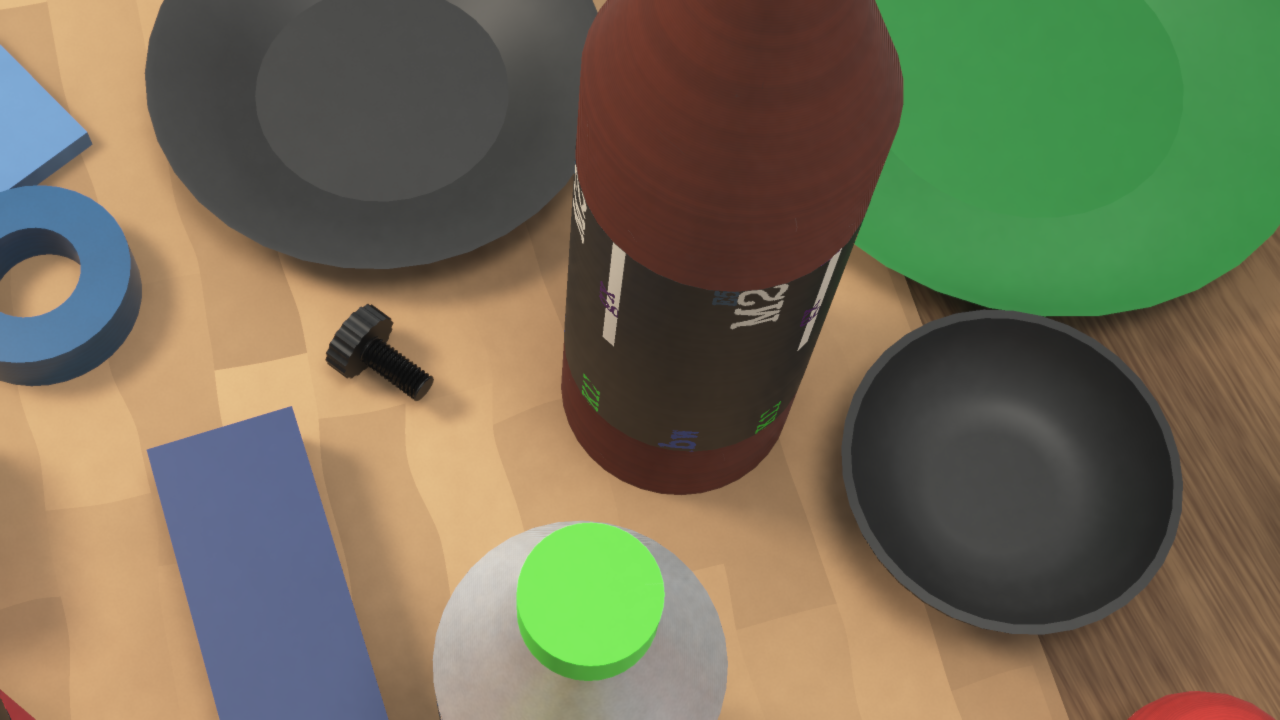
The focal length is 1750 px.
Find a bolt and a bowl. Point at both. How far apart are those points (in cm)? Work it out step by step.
Bolt: at (374, 352), depth ~ 55.8 cm
Bowl: at (1012, 472), depth ~ 56.9 cm
Offset in the image plane ~ 21.0 cm
Depth offset = 56.9 - 55.8 = 1.1 cm
Distance = sqrt(offset in the image plane**2 + depth offset**2) = sqrt(21.0**2 + 1.1**2) = 21.0 cm
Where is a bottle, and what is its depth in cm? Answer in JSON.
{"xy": [580, 632], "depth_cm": 35.1}
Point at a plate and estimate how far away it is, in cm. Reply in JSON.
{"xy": [369, 119], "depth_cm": 60.6}
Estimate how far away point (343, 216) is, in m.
0.585
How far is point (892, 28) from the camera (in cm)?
63.6
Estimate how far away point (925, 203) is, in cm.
60.3
